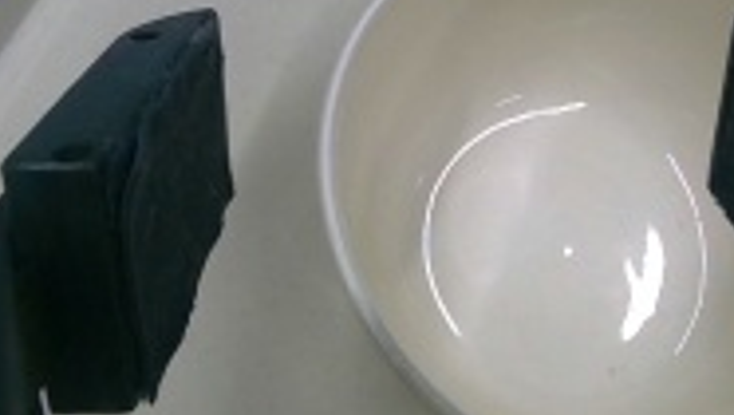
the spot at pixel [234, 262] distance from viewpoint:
9 inches.
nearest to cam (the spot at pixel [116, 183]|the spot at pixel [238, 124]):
The spot at pixel [116, 183].
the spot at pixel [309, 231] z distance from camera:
9 inches.
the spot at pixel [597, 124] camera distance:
9 inches.
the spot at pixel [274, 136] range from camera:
9 inches.
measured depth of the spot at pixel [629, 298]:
9 inches.
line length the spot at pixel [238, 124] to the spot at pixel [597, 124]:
4 inches.
